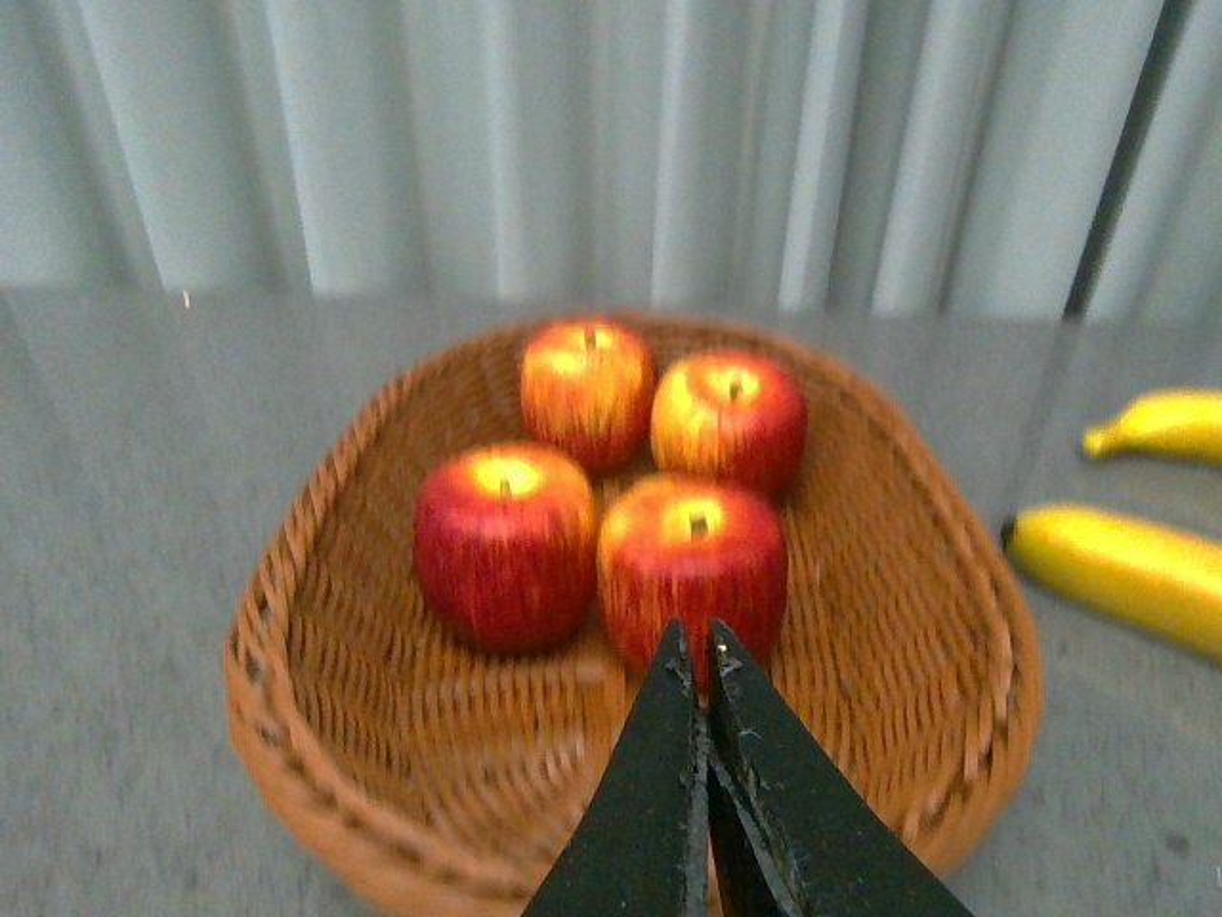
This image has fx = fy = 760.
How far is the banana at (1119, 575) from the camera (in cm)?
32.4
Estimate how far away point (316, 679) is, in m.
0.221
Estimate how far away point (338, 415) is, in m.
0.469
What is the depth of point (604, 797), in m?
0.068
